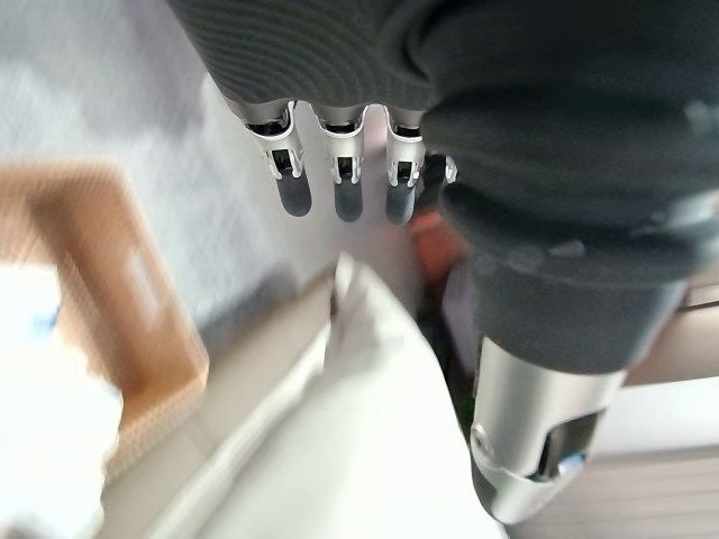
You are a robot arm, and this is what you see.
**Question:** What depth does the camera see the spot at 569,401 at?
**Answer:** Relative to the camera, the spot at 569,401 sits at a depth of 6.9 centimetres.

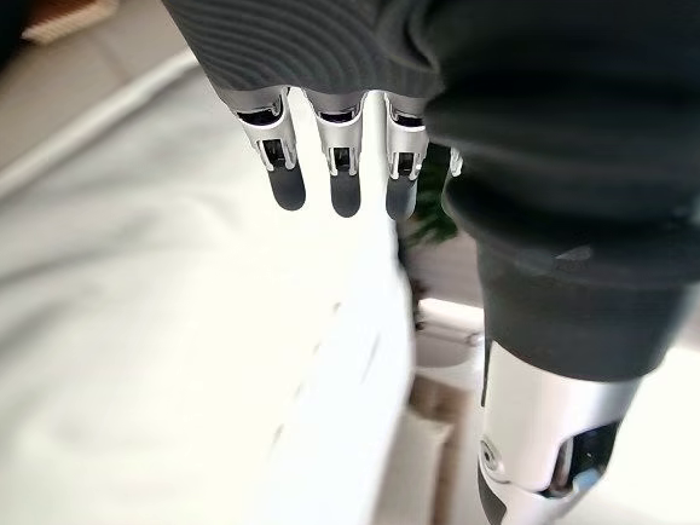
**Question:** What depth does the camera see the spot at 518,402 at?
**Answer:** Relative to the camera, the spot at 518,402 sits at a depth of 9.7 centimetres.

